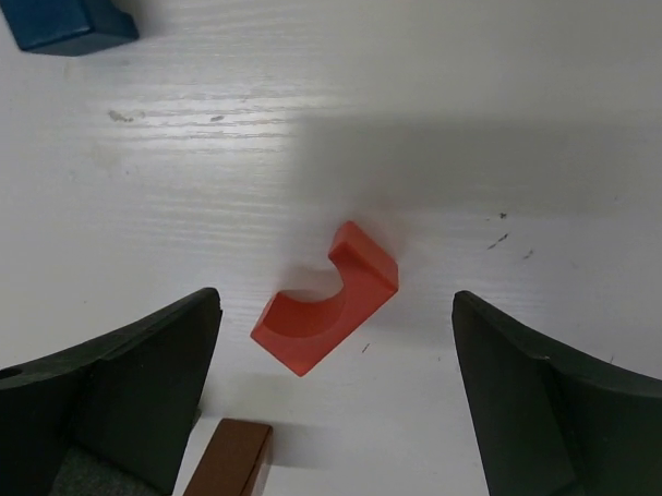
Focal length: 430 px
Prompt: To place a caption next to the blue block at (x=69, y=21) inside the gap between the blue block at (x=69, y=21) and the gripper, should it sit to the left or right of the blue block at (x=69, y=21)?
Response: right

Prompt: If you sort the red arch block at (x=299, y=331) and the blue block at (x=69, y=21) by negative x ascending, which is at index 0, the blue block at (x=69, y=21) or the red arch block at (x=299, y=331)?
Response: the red arch block

